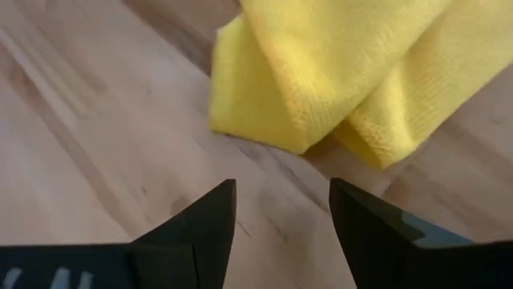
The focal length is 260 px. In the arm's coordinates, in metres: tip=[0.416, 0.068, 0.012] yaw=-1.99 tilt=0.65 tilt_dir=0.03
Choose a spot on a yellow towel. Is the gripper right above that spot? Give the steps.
Yellow towel: at (357, 68)
Going straight down, the gripper lands at: (295, 191)
Error right in the image ≈ 0.030 m
Error up in the image ≈ 0.043 m
Image right, in the arm's axes = (cos(yaw), sin(yaw)) = (cos(-1.99), sin(-1.99)) = (-0.407, -0.913)
Image up, in the arm's axes = (-sin(yaw), cos(yaw)) = (0.913, -0.407)
Move = error right × image right + error up × image up = 0.030 × (-0.407, -0.913) + 0.043 × (0.913, -0.407) = (0.027, -0.045) m
New position = tip + move = (0.416, 0.068) + (0.027, -0.045) = (0.443, 0.023) m
Length of the move = √(0.027² + (-0.045)²) = 0.052 m
Lined up (within 0.02 m)? 0.052 ≥ 0.02, so no
